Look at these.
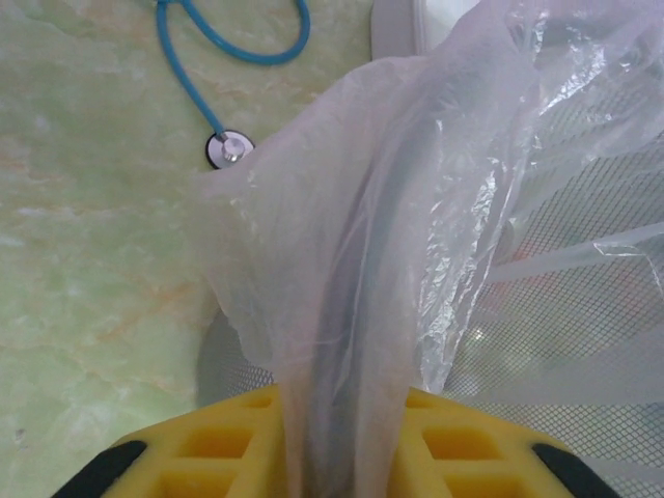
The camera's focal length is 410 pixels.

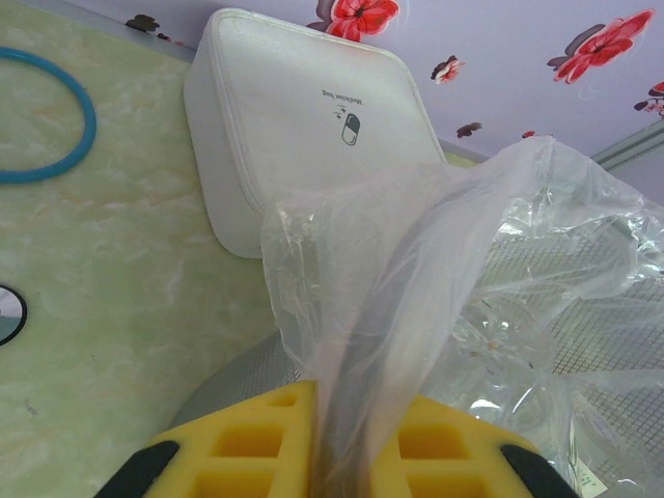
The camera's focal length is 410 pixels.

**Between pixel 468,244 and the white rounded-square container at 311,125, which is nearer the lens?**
pixel 468,244

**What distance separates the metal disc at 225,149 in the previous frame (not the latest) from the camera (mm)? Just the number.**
357

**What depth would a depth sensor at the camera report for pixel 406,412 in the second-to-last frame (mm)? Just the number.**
76

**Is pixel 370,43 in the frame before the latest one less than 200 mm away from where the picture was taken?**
nope

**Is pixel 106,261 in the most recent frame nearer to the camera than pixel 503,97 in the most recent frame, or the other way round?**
pixel 106,261 in the most recent frame

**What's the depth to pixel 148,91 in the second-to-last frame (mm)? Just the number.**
349

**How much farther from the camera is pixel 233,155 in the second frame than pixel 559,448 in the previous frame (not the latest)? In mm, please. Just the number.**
259

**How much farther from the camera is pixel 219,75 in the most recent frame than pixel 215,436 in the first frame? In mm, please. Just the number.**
269

